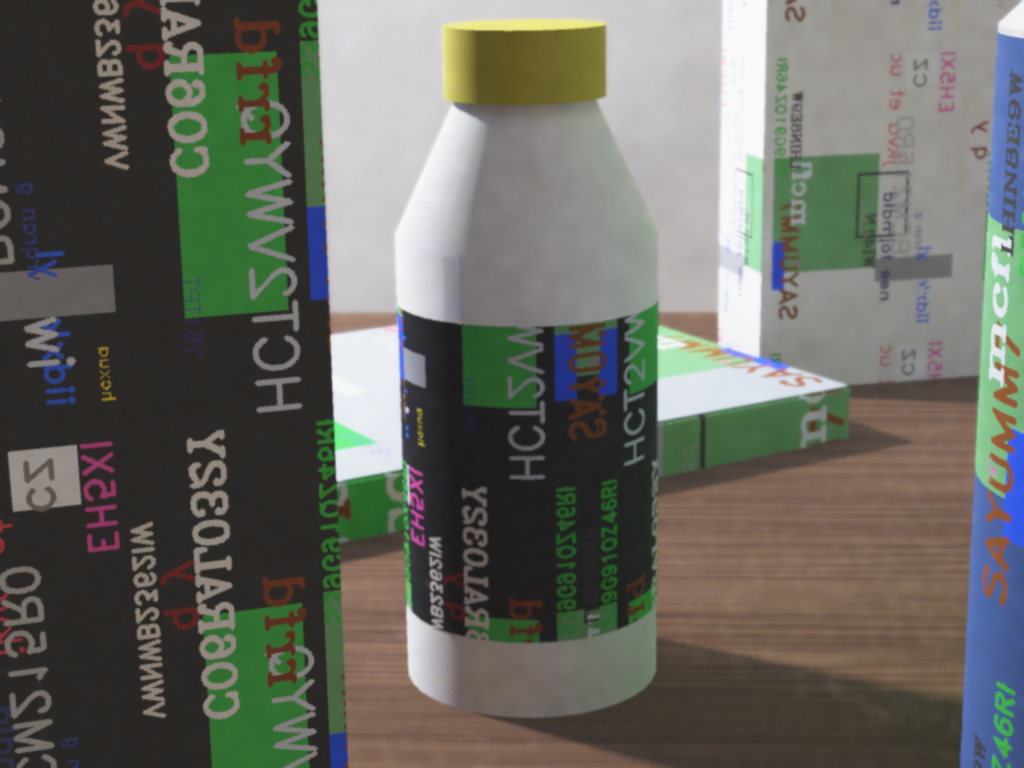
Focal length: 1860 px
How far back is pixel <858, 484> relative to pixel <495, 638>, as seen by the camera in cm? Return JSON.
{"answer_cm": 13.7}

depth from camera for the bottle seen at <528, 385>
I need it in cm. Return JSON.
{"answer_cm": 33.1}

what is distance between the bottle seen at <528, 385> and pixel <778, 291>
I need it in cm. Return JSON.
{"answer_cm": 24.6}

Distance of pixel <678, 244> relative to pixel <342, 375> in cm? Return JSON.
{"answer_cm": 30.6}

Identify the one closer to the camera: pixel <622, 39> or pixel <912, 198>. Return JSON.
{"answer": "pixel <912, 198>"}

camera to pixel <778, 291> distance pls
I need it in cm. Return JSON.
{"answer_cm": 56.3}

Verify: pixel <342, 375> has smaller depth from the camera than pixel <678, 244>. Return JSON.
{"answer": true}

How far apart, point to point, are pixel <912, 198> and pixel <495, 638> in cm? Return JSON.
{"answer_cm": 27.4}

